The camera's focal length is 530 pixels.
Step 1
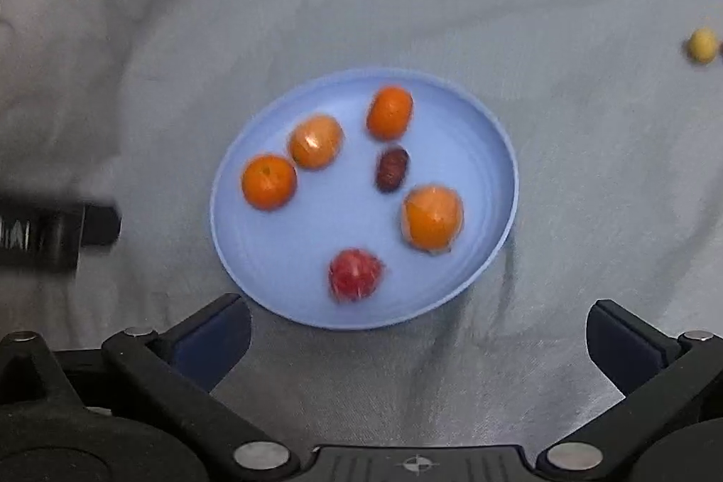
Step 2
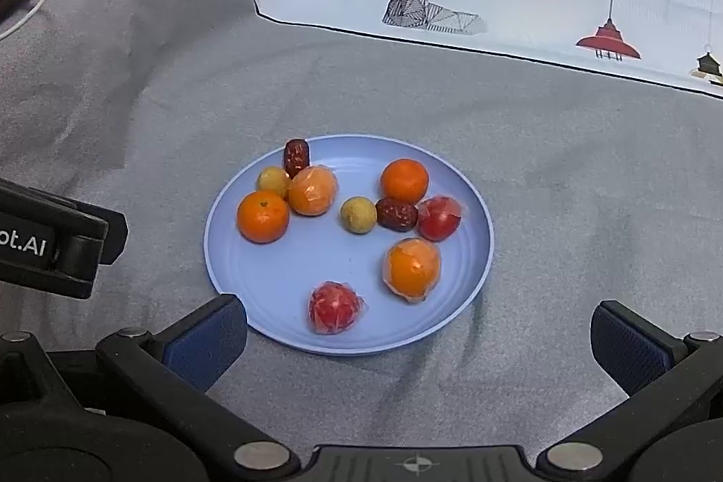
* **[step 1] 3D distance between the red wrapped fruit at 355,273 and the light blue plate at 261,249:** 77 millimeters
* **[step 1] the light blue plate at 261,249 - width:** 198 millimeters
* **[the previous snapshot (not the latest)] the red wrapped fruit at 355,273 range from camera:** 294 millimeters
